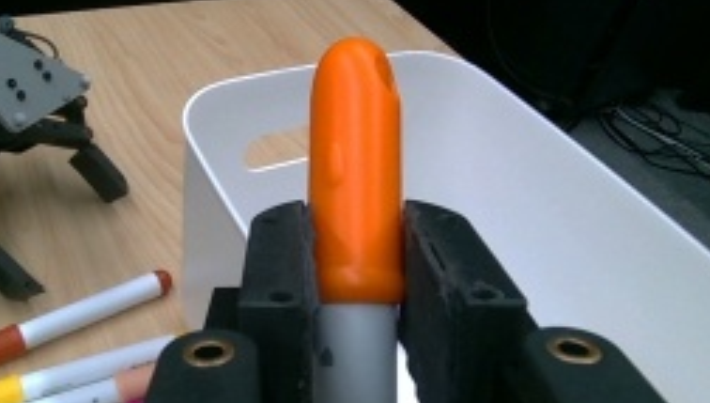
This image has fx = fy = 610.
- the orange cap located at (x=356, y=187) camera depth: 10.5 centimetres
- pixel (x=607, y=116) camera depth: 205.9 centimetres
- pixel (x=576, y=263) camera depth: 33.0 centimetres
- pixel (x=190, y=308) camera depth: 32.5 centimetres
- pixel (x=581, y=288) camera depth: 33.0 centimetres
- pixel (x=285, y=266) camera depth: 8.4 centimetres
